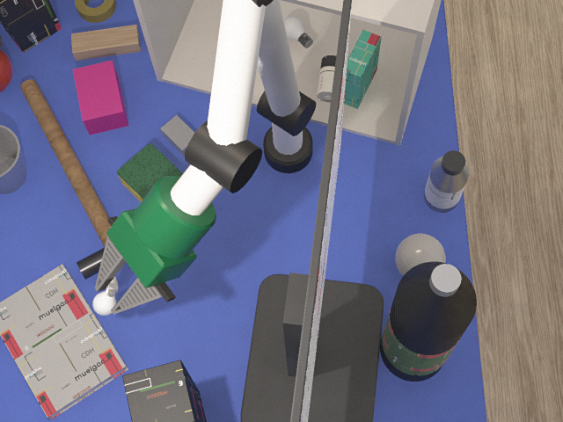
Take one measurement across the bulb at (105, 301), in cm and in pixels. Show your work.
True size: about 3.1 cm
Opposite edges: (96, 311), (115, 292)
Size in the image = sqrt((115 - 96)^2 + (311 - 292)^2) = 27 px
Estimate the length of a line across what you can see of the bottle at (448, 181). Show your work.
True size: about 4.7 cm
Opposite edges: (429, 175), (464, 187)
Size in the image = sqrt((464 - 429)^2 + (187 - 175)^2) = 37 px
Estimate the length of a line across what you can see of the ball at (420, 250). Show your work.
True size: about 6.3 cm
Opposite edges: (395, 259), (441, 244)
Size in the image = sqrt((441 - 395)^2 + (259 - 244)^2) = 48 px
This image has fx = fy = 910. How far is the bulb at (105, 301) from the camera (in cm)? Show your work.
Distance = focal length * true size / size in the image = 910 * 3.1 / 27 = 104.5 cm
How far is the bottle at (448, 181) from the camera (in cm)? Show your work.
Distance = focal length * true size / size in the image = 910 * 4.7 / 37 = 115.6 cm
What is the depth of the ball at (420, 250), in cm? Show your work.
Distance = focal length * true size / size in the image = 910 * 6.3 / 48 = 119.4 cm
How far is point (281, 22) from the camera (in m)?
0.957
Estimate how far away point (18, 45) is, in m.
1.375
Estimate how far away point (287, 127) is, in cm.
117.9
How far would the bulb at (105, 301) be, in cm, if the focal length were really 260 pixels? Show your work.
Distance = focal length * true size / size in the image = 260 * 3.1 / 27 = 29.9 cm
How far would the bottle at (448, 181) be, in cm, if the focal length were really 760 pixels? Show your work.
Distance = focal length * true size / size in the image = 760 * 4.7 / 37 = 96.5 cm
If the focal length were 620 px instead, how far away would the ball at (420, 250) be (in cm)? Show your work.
Distance = focal length * true size / size in the image = 620 * 6.3 / 48 = 81.4 cm
